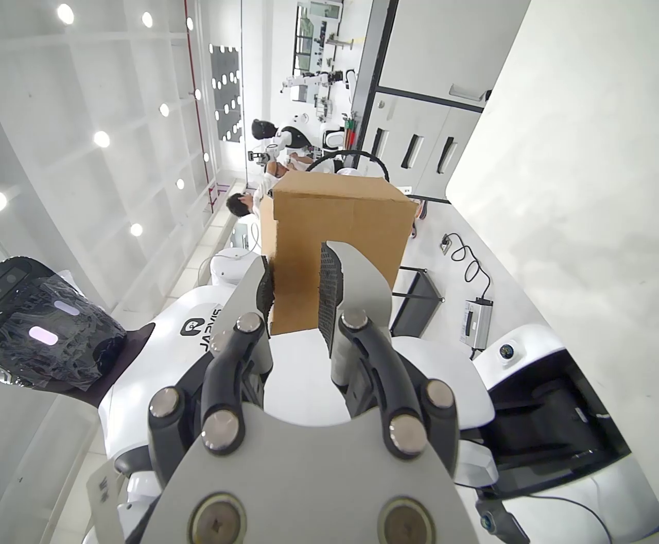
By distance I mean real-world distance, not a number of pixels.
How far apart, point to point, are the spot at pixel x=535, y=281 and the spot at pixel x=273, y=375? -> about 45.8cm
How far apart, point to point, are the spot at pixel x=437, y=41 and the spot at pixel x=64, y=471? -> about 566.4cm
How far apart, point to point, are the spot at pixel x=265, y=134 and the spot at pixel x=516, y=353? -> about 235.2cm
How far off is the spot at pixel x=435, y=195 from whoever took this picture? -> about 107.1cm
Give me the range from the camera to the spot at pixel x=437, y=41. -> about 71.4cm
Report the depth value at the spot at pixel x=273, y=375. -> about 36.2cm
